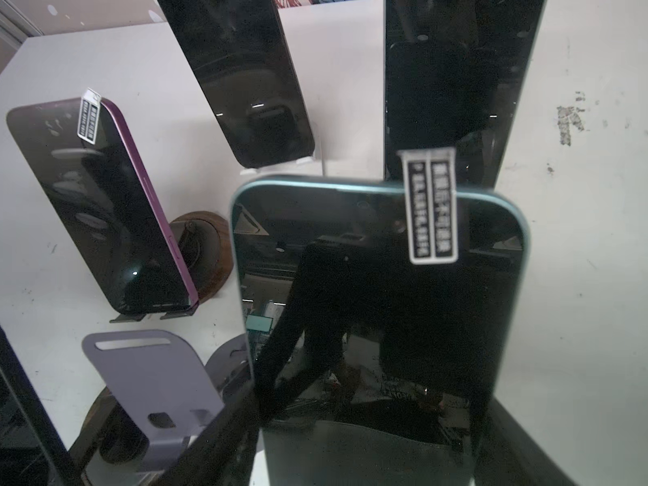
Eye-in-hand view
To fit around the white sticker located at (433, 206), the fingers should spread 11 mm.
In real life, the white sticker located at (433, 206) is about 24 mm long.
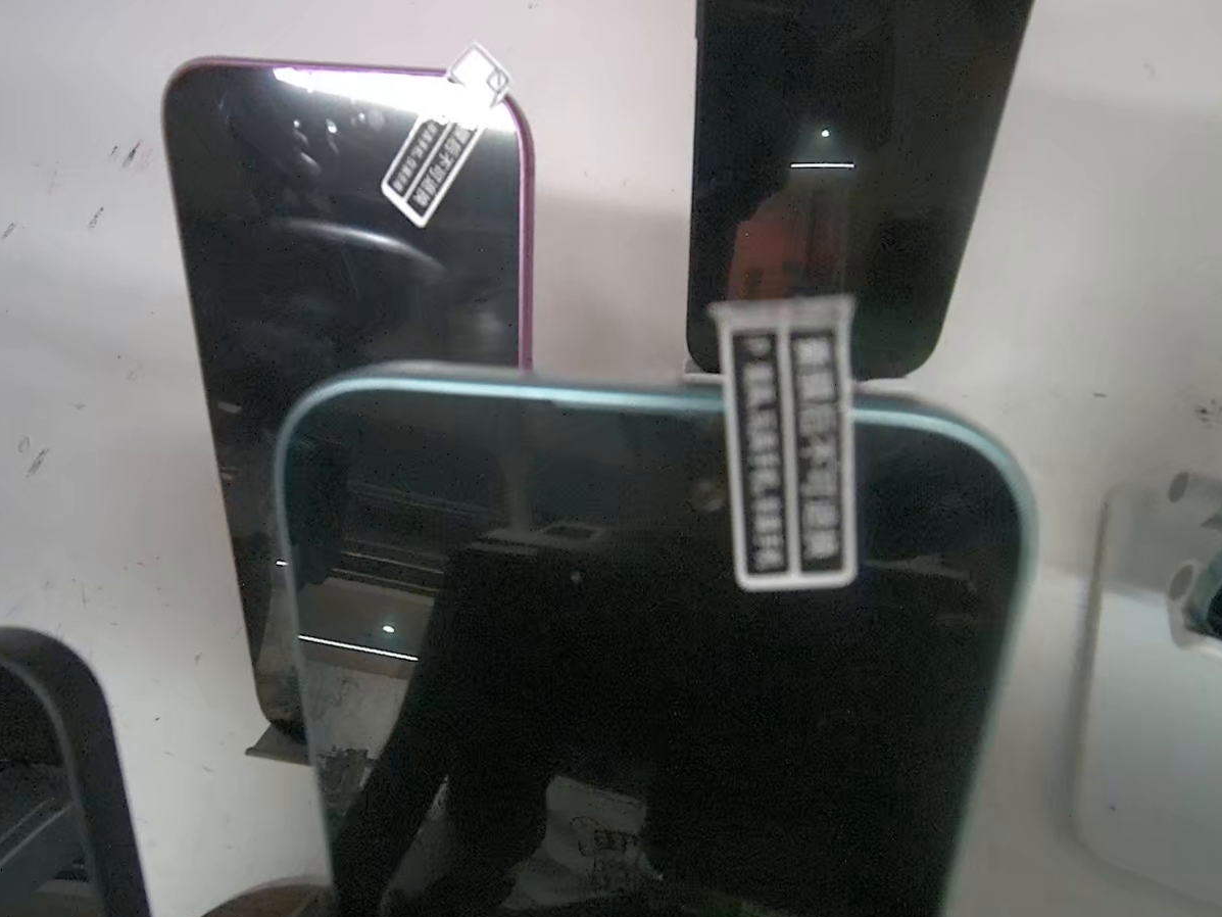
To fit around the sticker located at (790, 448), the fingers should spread 11 mm.
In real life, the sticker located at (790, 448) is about 24 mm long.
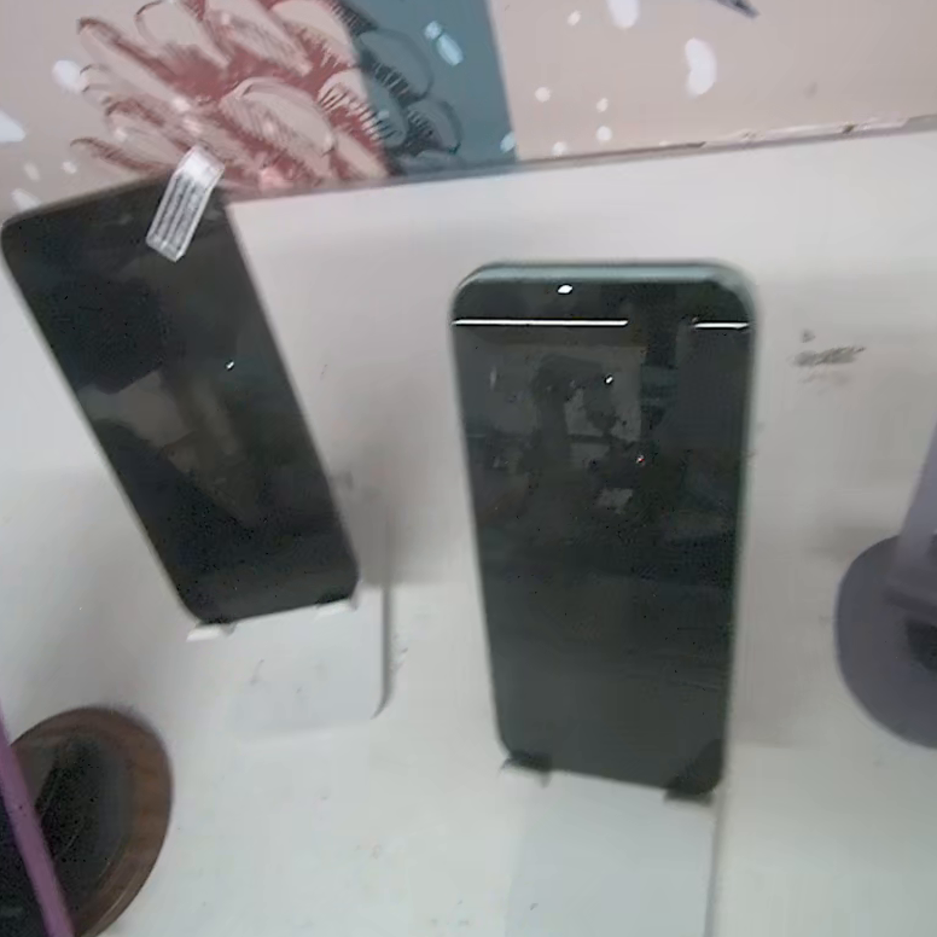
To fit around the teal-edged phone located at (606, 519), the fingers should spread 70 mm.
